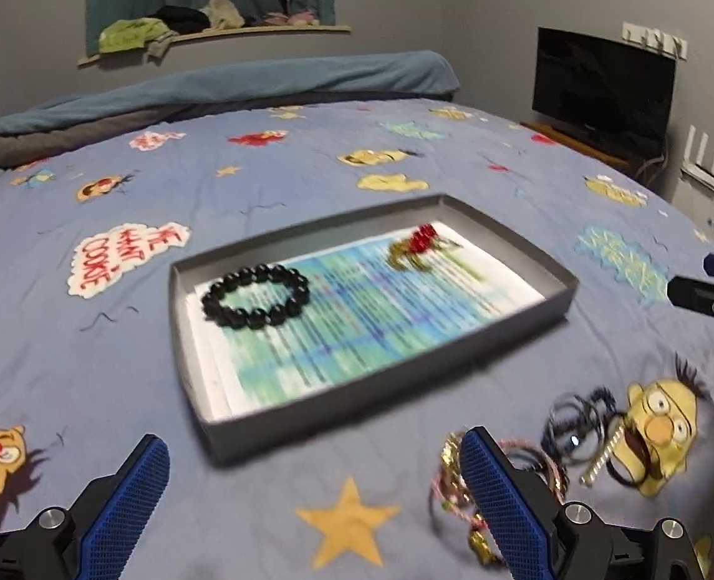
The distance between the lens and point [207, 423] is 171 mm.
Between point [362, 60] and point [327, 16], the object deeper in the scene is point [327, 16].
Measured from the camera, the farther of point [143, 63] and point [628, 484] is point [143, 63].
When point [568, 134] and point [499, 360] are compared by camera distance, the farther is point [568, 134].
